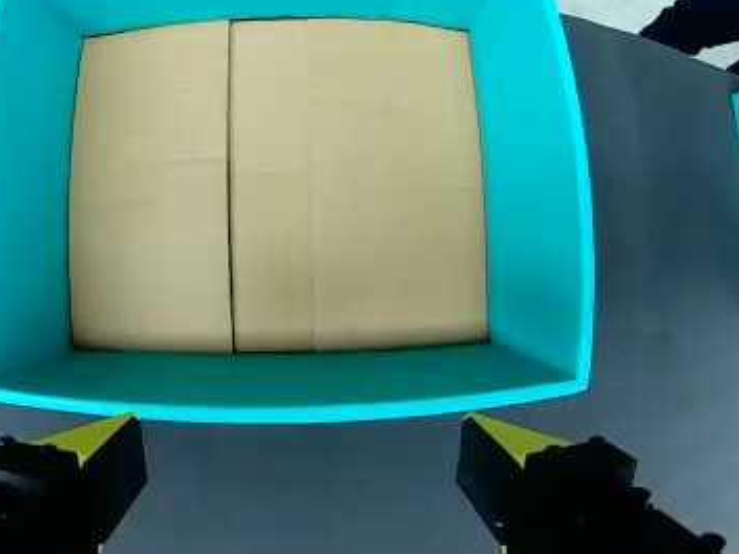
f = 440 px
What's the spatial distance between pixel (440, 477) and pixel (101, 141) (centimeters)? Around 41.9 cm, point to point.
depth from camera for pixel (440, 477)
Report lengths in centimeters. 37.0 cm or so.
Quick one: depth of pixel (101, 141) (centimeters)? Depth: 30.8 cm.
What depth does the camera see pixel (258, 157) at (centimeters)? It's 33.1 cm away.
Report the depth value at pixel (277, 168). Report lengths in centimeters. It's 33.4 cm away.
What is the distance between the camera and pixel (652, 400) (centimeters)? 40.8 cm.
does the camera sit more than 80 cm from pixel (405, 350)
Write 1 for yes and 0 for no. 0
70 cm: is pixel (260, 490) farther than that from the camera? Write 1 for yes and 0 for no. 0
